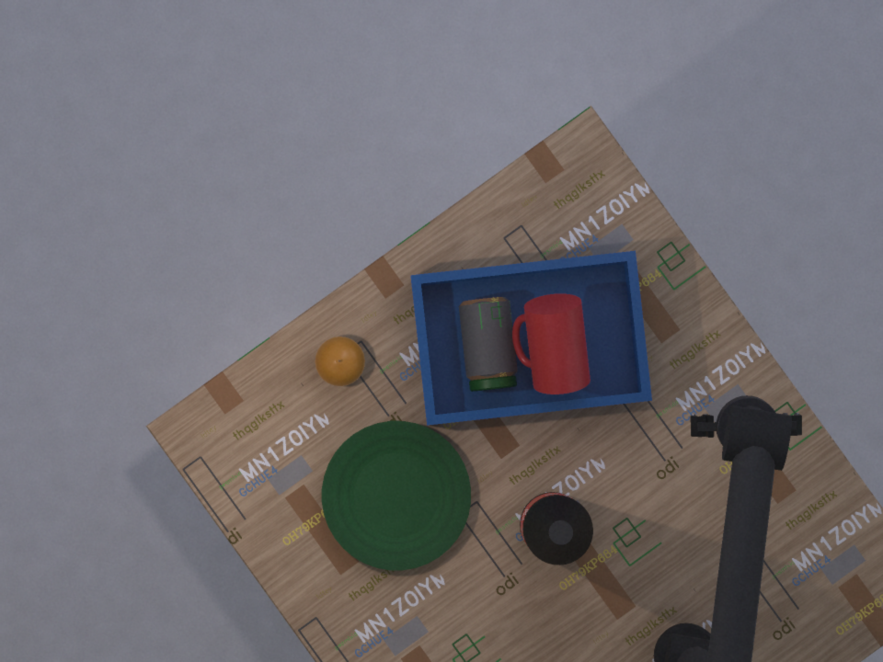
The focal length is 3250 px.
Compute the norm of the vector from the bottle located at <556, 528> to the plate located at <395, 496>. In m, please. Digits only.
0.37
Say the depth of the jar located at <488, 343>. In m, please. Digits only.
4.31
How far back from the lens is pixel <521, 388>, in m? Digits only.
4.38
